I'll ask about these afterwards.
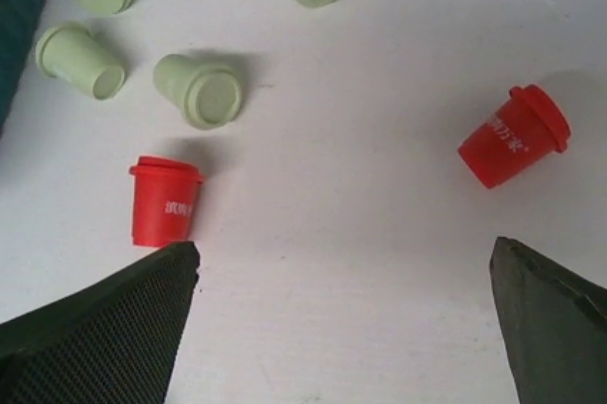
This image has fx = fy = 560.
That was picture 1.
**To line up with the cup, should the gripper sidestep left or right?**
right

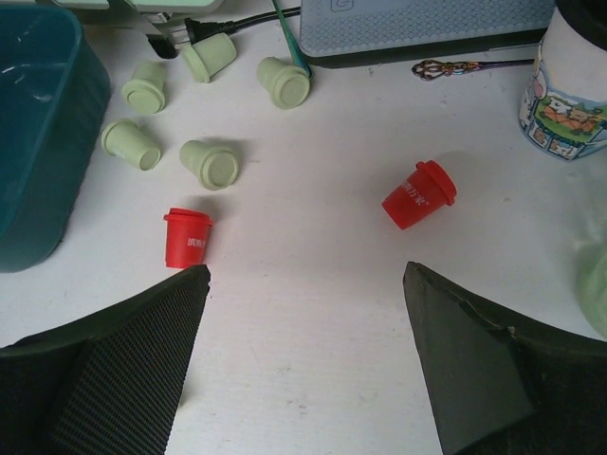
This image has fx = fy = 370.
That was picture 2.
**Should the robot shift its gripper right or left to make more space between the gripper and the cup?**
left

